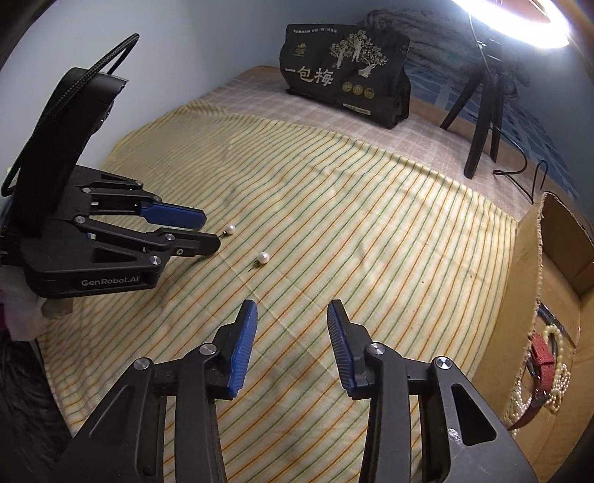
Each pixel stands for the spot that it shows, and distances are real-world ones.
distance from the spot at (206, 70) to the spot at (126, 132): 23 cm.
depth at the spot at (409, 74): 52 cm.
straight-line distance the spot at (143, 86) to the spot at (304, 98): 33 cm.
